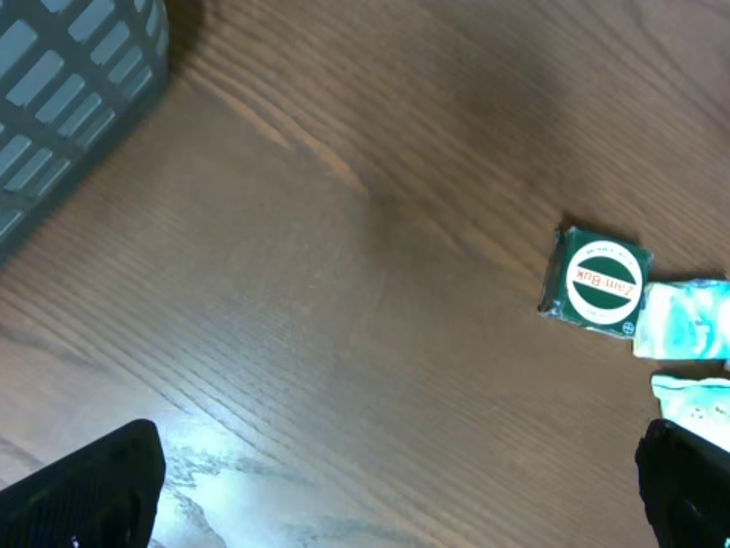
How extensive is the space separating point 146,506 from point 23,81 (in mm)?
189

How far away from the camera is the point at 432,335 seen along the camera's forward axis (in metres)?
0.34

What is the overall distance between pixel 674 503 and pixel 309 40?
0.34 m

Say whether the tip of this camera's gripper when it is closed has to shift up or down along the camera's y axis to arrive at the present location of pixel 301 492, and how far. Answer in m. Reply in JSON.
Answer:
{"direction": "down", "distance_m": 0.106}

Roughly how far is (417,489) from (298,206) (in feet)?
0.67

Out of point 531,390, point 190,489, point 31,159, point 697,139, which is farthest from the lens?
point 697,139

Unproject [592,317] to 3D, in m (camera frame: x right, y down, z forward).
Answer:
(0.152, 0.029, 0.320)

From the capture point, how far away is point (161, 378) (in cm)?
31.8

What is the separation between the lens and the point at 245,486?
12.47 inches

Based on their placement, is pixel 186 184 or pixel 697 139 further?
pixel 697 139

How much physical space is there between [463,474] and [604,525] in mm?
110

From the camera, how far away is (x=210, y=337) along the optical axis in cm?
32.3

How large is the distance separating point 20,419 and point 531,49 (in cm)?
42.1

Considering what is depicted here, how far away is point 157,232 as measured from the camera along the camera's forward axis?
1.067 ft

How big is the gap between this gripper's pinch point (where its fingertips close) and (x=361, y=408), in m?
0.24

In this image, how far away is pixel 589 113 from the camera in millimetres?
359

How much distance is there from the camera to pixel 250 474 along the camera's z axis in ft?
1.04

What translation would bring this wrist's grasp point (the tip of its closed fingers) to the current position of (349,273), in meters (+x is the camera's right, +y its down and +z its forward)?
(-0.015, -0.034, 0.238)

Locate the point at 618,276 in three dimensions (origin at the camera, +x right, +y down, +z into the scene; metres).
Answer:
(0.171, 0.002, 0.322)

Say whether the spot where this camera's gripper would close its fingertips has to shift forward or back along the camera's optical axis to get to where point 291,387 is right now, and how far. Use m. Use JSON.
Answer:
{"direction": "forward", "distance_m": 0.229}

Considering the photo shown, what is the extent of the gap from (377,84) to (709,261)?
11.07 inches

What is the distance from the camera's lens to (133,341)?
318 mm

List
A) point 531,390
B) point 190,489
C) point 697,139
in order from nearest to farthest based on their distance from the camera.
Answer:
point 190,489
point 531,390
point 697,139

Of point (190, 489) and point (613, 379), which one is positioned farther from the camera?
point (613, 379)

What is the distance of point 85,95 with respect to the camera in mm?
247

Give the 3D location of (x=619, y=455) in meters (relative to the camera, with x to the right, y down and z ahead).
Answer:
(0.182, 0.130, 0.339)
